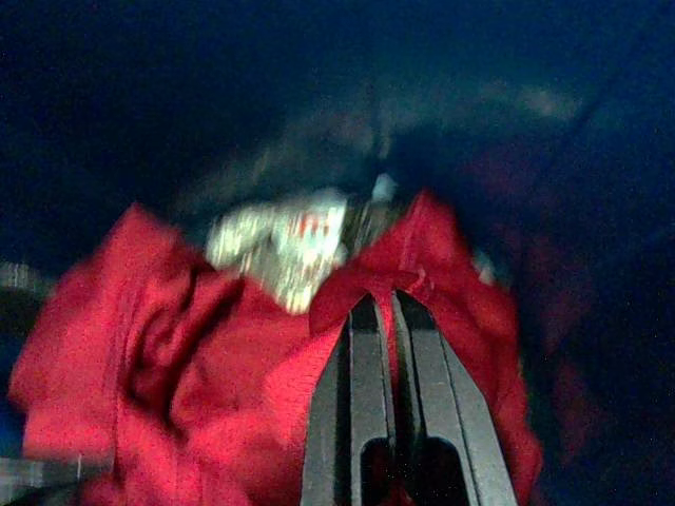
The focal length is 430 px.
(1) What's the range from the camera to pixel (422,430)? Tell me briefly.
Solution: Pixel (422,430) is at a depth of 71 mm.
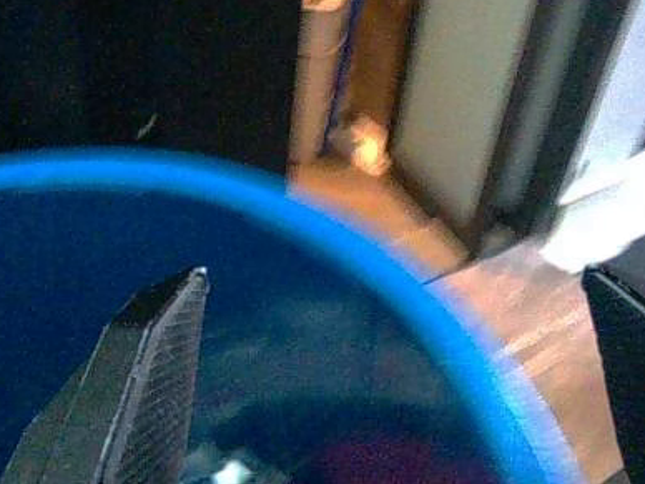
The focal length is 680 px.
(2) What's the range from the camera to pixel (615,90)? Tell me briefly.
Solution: Pixel (615,90) is at a depth of 1022 mm.
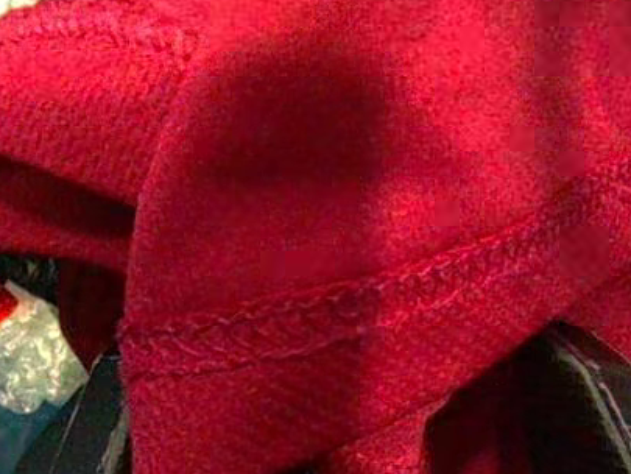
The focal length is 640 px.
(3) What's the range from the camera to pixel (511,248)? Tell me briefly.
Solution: Pixel (511,248) is at a depth of 83 mm.
